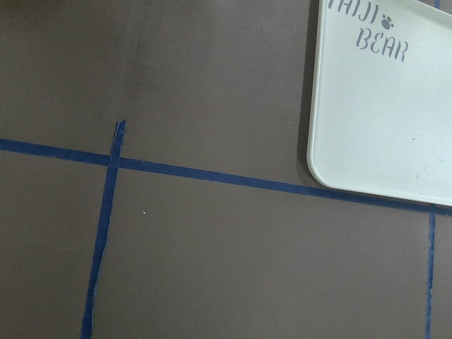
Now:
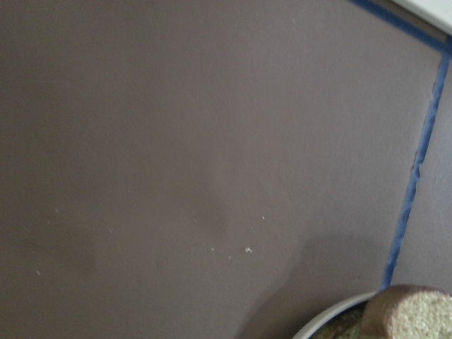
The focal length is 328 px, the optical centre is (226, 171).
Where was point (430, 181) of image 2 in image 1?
[438, 296]
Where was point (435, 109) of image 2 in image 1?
[432, 250]
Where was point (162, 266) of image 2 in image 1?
out of view
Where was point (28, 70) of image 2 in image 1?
[217, 315]
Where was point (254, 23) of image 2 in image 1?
[322, 242]
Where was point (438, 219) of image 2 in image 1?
[448, 319]
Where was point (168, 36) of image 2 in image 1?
[280, 268]
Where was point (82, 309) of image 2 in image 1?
out of view
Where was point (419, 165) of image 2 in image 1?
[429, 290]
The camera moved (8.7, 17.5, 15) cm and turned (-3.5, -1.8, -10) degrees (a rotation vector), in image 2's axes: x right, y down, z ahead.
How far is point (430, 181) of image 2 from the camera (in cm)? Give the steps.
Match in image 1: (438, 296)
Lens distortion: small
Without the rotation = (438, 296) rotated by (3.5, 1.8, 10) degrees = (424, 311)
Shift in y = 311 - 181 = 130 px
Pixels from centre = 311 - 171 = 140 px
Depth = (focal length * move down - pixels from centre * move ahead) / shift = (328 * 17.5 - 140 * 15) / 130 = (5740 - 2100) / 130 = 3640 / 130 = 28.0 cm
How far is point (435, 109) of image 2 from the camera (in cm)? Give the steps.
Match in image 1: (432, 250)
Lens distortion: small
Without the rotation = (432, 250) rotated by (3.5, 1.8, 10) degrees = (428, 266)
Shift in y = 266 - 109 = 157 px
Pixels from centre = 266 - 171 = 95 px
Depth = (focal length * move down - pixels from centre * move ahead) / shift = (328 * 17.5 - 95 * 15) / 157 = (5740 - 1425) / 157 = 4315 / 157 = 27.5 cm
